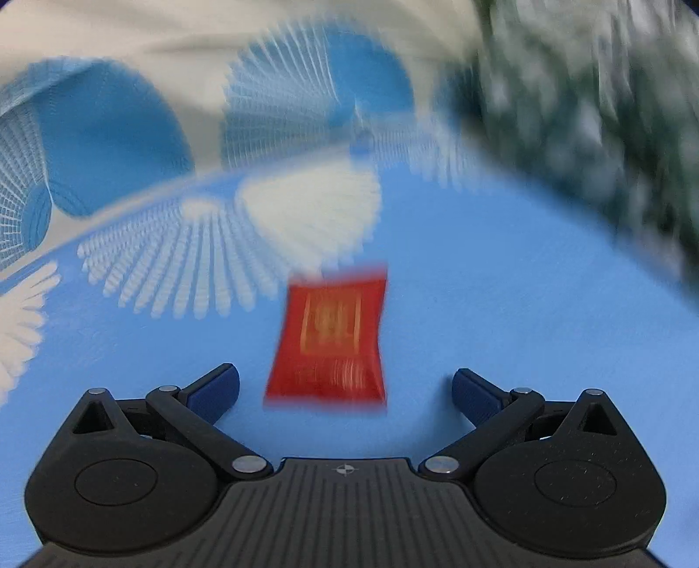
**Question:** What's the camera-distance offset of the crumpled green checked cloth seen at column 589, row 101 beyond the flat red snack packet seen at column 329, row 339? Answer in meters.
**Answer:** roughly 0.043 metres

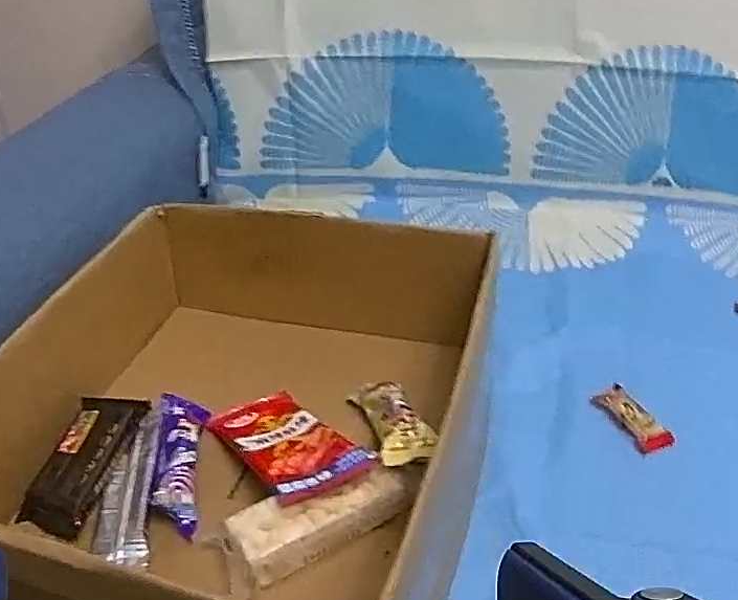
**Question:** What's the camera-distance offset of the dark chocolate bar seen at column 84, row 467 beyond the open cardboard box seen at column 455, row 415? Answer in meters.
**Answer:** roughly 0.074 metres

